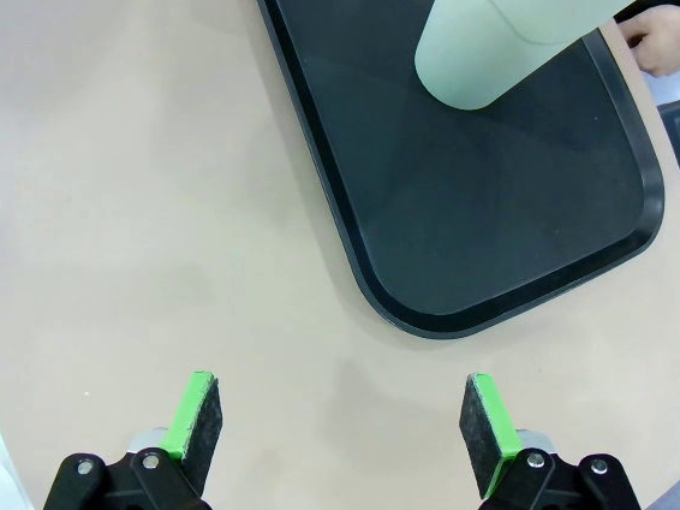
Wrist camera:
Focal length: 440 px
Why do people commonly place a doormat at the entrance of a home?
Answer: A doormat allows people to wipe dirt and moisture from their shoes before entering.
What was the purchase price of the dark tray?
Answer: The price of the tray cannot be determined from the photo.
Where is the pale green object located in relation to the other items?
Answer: The pale green object is on the dark tray.
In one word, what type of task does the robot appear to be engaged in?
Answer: Manipulation
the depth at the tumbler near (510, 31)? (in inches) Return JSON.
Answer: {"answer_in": 7}
